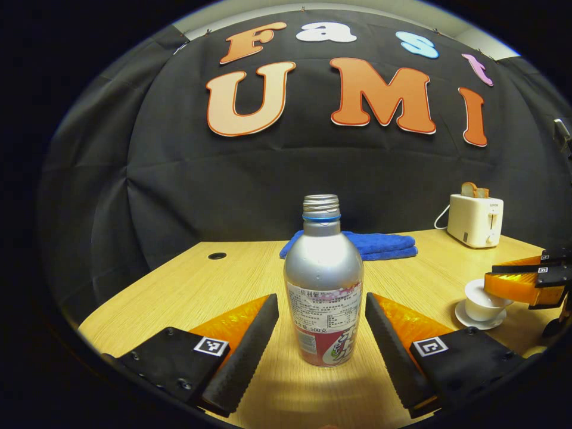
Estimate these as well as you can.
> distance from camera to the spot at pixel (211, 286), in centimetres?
39 cm
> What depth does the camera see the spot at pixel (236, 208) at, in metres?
0.67 m
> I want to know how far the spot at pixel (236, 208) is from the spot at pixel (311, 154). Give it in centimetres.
33 cm
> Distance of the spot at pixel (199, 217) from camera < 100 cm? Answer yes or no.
Yes
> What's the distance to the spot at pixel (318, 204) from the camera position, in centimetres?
14 cm
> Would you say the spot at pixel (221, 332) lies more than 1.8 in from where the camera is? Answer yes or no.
Yes
